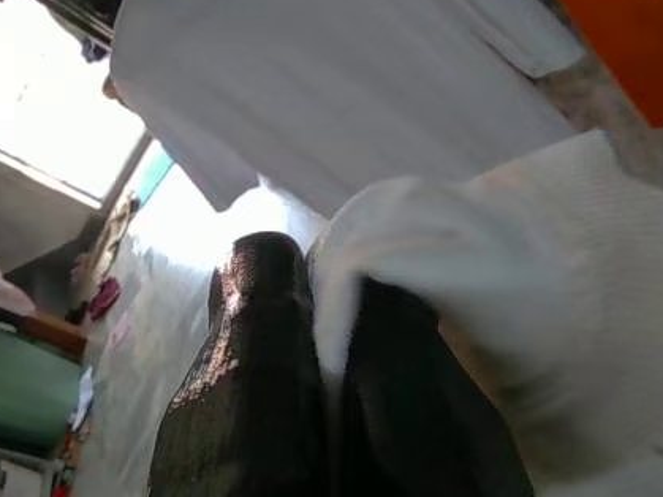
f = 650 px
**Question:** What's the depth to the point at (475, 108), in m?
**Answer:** approx. 0.729 m

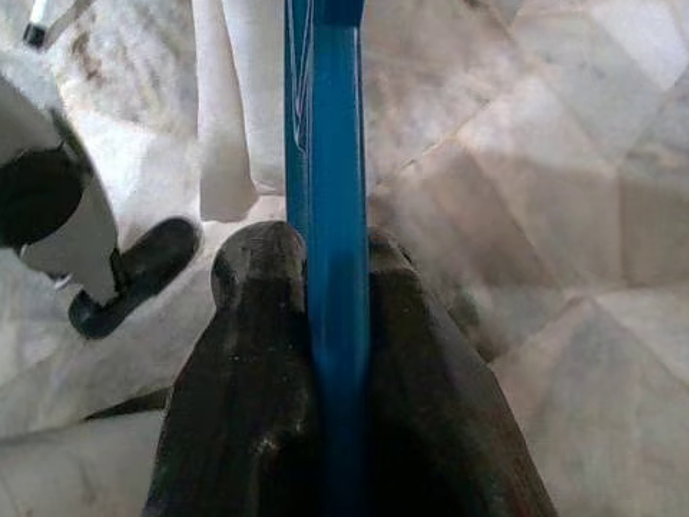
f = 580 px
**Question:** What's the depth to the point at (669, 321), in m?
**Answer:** approx. 0.711 m

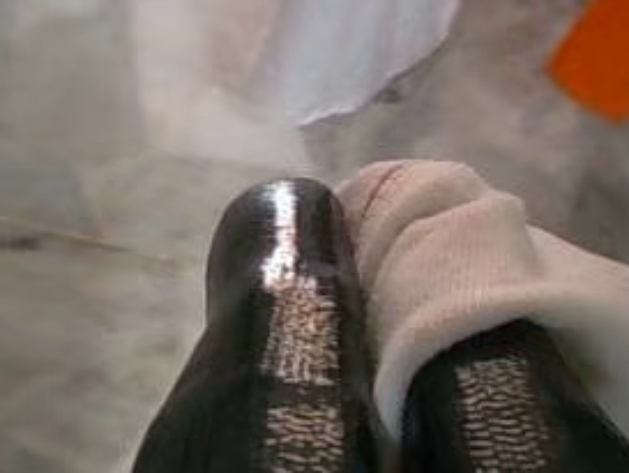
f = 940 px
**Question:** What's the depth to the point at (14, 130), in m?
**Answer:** approx. 0.878 m

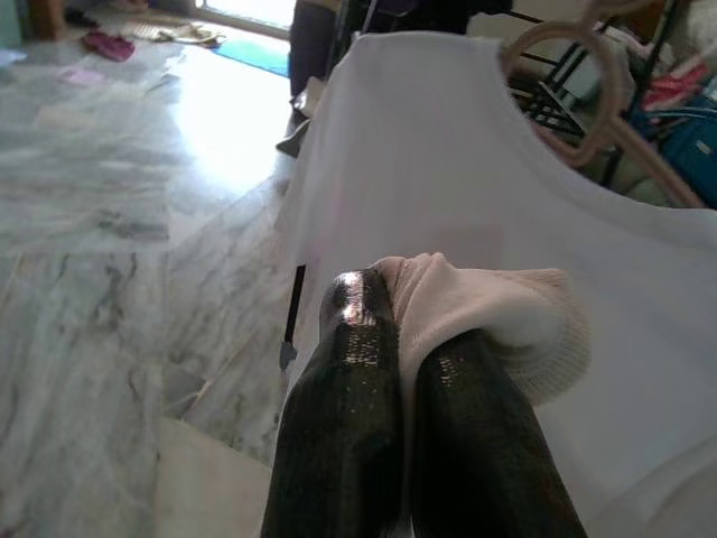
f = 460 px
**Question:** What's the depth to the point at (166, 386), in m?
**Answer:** approx. 0.834 m

